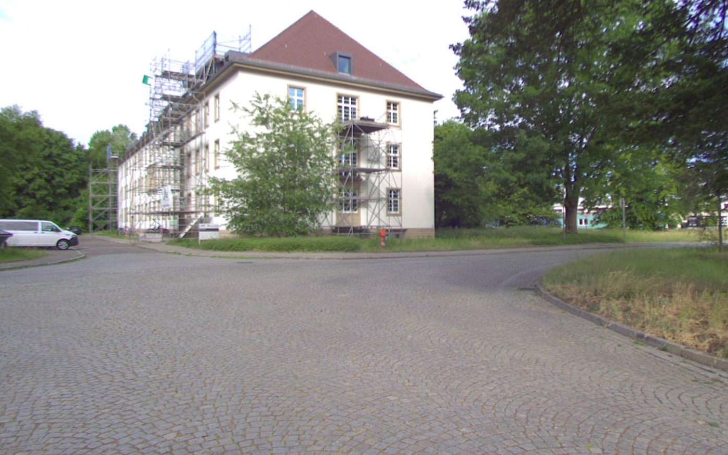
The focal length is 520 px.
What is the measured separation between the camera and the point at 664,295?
7.88 metres

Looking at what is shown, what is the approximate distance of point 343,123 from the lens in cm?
3699

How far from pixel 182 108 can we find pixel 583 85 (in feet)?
147

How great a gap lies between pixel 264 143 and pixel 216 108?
11.7 metres

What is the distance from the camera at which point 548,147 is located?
3056 centimetres

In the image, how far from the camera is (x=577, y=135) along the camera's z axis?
38.9 meters

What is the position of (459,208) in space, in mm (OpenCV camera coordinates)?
(10521, -2022, 56461)

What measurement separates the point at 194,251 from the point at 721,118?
1100 inches

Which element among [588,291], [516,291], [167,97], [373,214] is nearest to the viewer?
[588,291]

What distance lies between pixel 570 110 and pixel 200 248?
24.8 meters

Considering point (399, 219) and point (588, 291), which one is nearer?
point (588, 291)

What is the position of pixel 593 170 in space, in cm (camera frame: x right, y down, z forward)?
(1496, -363, 3286)

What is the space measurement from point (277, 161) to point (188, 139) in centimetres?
1689

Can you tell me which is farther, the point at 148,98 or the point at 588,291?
the point at 148,98

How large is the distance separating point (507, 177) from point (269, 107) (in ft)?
56.3

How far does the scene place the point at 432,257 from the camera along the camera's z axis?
23219mm

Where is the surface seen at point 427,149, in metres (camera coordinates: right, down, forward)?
(5.43, -6.40, 43.49)

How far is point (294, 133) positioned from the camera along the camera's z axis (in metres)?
30.4

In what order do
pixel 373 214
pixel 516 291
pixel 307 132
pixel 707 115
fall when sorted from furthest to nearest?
pixel 373 214
pixel 307 132
pixel 516 291
pixel 707 115

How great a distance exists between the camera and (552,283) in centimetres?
1130

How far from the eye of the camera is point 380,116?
135 ft

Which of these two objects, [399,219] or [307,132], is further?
[399,219]

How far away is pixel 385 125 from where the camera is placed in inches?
1471
